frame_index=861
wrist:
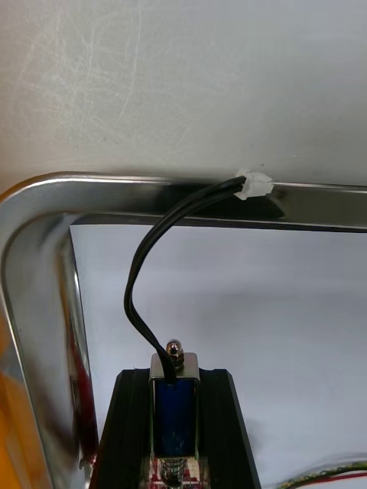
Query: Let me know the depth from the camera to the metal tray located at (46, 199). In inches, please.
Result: 3.4 inches
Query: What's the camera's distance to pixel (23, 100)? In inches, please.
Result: 4.1 inches
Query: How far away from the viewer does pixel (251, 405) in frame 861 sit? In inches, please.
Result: 6.3 inches
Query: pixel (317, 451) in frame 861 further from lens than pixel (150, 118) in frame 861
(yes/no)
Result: yes
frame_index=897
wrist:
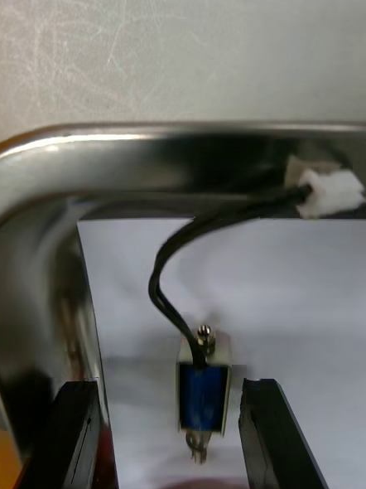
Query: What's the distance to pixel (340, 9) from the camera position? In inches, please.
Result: 2.7 inches
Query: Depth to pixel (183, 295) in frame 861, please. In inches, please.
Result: 5.2 inches
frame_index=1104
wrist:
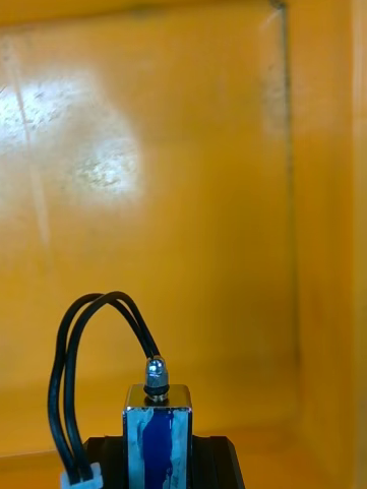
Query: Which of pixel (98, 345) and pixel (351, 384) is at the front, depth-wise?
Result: pixel (351, 384)
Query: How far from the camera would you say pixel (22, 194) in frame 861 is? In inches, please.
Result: 3.3 inches
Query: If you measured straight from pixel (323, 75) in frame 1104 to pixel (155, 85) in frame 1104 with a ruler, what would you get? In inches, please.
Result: 3.5 inches
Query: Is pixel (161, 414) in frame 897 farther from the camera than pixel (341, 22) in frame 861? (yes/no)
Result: yes
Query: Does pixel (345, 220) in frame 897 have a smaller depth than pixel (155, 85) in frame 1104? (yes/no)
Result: yes
